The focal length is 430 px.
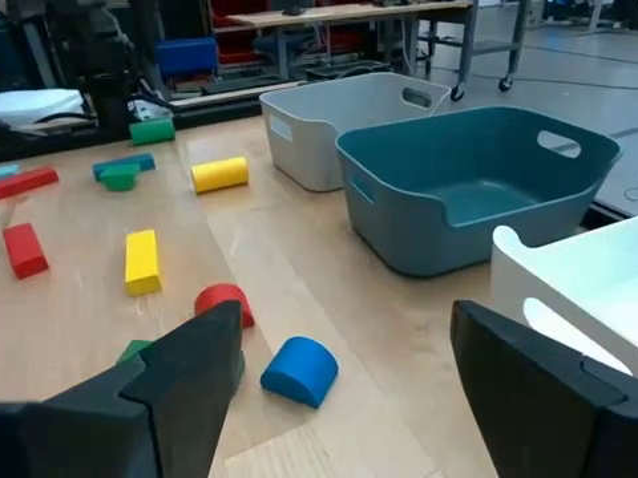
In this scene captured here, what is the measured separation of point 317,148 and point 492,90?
3.952 metres

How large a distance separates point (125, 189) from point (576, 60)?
537.4 centimetres

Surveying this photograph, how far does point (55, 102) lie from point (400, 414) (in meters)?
1.983

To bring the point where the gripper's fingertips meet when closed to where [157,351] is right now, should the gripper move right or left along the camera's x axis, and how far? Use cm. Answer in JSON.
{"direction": "left", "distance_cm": 3.5}

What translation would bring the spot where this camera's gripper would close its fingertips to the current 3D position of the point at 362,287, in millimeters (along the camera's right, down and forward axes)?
(25, 18, 217)

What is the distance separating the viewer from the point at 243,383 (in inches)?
9.99

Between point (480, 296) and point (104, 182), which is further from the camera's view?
point (104, 182)

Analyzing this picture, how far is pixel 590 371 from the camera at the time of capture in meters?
0.069

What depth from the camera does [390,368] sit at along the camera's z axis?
260 millimetres

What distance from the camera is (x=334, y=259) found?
0.358 meters

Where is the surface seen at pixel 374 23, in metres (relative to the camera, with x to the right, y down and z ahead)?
(0.525, -2.071, 4.125)

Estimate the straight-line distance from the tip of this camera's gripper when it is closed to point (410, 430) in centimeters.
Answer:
14.7

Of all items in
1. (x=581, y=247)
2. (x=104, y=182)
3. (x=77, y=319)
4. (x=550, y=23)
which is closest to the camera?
(x=581, y=247)

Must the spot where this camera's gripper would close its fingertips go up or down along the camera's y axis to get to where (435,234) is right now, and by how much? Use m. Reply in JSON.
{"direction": "up", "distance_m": 0.022}

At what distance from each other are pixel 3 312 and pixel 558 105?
3964 millimetres

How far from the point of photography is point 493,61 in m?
4.794

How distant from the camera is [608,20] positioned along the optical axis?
5257 millimetres

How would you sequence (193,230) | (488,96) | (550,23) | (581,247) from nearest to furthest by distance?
(581,247) < (193,230) < (488,96) < (550,23)

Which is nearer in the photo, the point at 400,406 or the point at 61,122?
the point at 400,406

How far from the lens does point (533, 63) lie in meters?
4.599

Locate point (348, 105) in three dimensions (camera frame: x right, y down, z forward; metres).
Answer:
(0.040, -0.181, 0.584)

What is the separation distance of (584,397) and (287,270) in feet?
0.962

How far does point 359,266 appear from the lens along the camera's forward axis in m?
0.349

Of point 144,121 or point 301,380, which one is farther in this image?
point 144,121

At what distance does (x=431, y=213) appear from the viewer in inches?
11.16

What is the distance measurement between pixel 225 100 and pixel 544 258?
24.29 inches

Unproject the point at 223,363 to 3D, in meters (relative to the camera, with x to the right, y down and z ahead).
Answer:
(-0.020, 0.026, 0.088)
